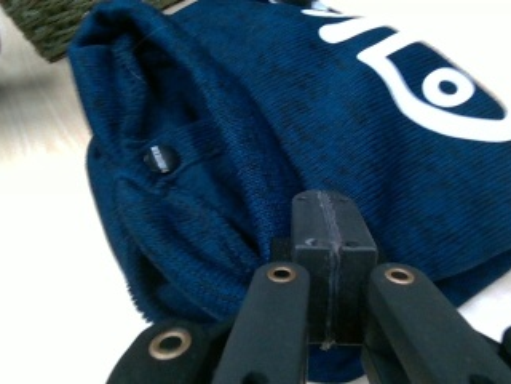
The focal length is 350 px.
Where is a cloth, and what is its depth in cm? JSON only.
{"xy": [326, 109], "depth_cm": 15.4}
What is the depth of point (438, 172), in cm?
13.6
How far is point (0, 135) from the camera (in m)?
0.26
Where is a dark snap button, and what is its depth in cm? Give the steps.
Pixel: (162, 157)
Edge pixels: (162, 146), (162, 172)
Apparent size = 172 - 146 = 26 px
Physical size ≈ 1.3 cm
Depth = focal length × physical size / apparent size = 350 × 1.3 / 26 = 17.5 cm
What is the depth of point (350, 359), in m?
0.11
